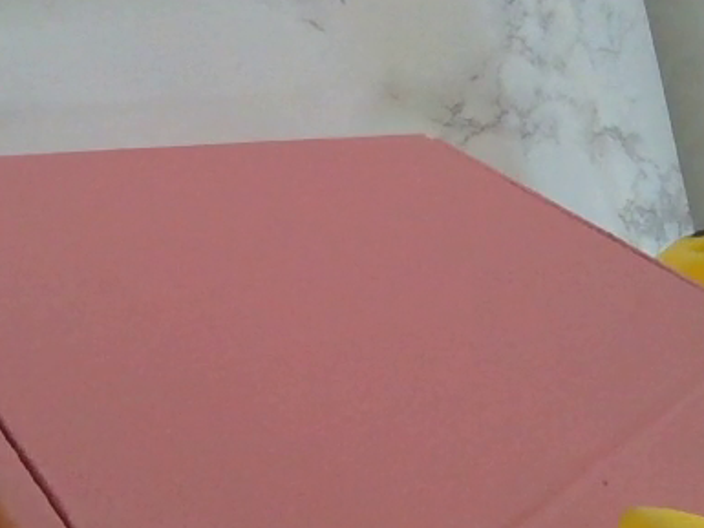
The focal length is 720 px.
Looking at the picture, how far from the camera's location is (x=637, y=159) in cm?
53.0

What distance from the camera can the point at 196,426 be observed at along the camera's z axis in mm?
98

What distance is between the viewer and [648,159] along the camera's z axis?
0.549 meters

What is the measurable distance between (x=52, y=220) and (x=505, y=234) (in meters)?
0.115

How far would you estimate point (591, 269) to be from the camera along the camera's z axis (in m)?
0.193

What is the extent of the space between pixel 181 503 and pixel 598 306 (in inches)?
4.74

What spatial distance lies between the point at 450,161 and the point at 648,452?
12.2cm

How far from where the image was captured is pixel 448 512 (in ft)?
0.327

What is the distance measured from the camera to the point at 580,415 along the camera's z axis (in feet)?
0.432

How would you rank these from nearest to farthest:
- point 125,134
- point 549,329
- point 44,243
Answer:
point 44,243, point 549,329, point 125,134

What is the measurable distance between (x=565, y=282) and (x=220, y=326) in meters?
0.096

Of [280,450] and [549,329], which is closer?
[280,450]

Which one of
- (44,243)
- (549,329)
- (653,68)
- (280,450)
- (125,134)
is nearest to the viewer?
(280,450)

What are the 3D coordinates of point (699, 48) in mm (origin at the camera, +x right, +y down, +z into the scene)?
(282, -175, 619)

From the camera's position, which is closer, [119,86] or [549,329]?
[549,329]

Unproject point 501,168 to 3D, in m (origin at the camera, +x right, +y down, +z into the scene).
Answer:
(0.077, -0.049, 0.384)

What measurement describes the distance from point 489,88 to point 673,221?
0.872 feet

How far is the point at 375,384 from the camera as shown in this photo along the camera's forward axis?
11.9 centimetres

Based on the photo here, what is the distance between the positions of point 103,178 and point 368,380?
7.5 centimetres

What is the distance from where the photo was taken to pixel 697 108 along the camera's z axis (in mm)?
632

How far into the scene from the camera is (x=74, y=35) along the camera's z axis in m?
0.207

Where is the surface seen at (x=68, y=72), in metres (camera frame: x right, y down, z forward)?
(-0.081, -0.055, 0.204)

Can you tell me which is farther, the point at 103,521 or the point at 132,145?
the point at 132,145
